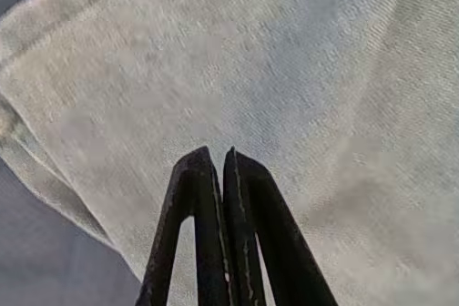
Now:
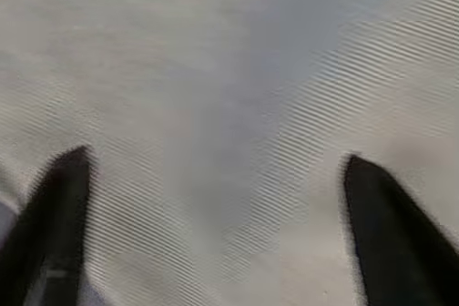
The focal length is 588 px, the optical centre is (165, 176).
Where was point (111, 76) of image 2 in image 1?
[157, 132]
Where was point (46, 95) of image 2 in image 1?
[113, 145]
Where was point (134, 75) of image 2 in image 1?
[172, 132]
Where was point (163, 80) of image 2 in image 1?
[192, 136]
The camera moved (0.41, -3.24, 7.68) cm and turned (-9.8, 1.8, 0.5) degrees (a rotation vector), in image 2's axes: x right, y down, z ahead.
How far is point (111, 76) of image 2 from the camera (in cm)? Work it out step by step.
Match in image 1: (157, 132)
Lens distortion: small
Without the rotation = (157, 132) rotated by (9.8, -1.8, -0.5) degrees = (137, 29)
Shift in y = 29 - 76 = -47 px
Pixels from centre = 29 - 176 = -147 px
Depth = (focal length · move down - pixels from centre · move ahead) / shift = (588 · (-3.24) - (-147) · 7.68) / (-47) = (-1905.12 - (-1128.96)) / (-47) = -776.16 / (-47) = 16.5 cm
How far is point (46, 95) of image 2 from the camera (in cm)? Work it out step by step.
Match in image 1: (113, 145)
Lens distortion: small
Without the rotation = (113, 145) rotated by (9.8, -1.8, -0.5) degrees = (92, 42)
Shift in y = 42 - 95 = -53 px
Pixels from centre = 42 - 176 = -134 px
Depth = (focal length · move down - pixels from centre · move ahead) / shift = (588 · (-3.24) - (-134) · 7.68) / (-53) = (-1905.12 - (-1029.12)) / (-53) = -876 / (-53) = 16.5 cm
